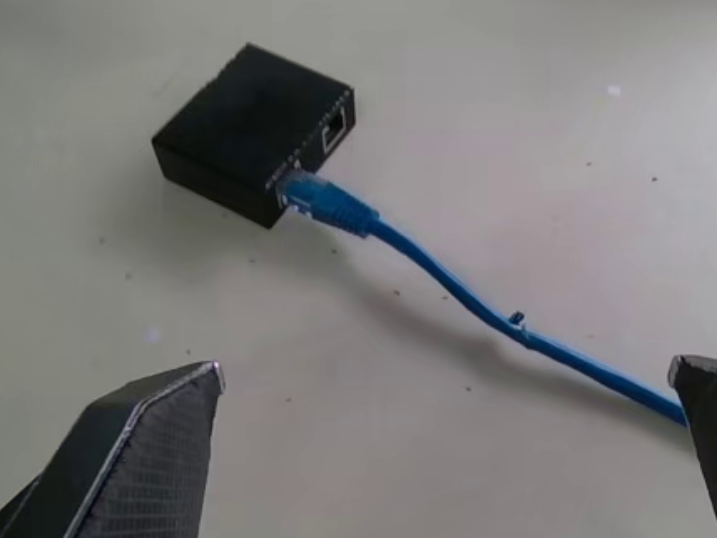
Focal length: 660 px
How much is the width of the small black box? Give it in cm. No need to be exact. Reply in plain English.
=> The small black box is approximately 6 cm in width.
